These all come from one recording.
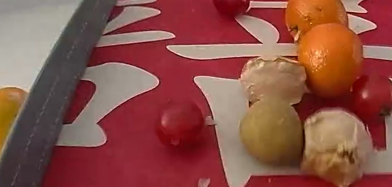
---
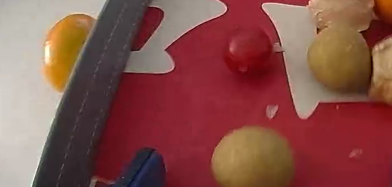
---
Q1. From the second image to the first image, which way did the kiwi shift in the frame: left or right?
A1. left

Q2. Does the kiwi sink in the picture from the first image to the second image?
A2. no

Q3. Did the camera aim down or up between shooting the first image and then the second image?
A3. down

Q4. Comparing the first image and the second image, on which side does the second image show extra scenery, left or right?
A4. left

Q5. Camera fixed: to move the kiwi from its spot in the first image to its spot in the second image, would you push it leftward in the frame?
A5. no

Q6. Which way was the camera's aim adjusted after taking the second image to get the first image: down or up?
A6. up

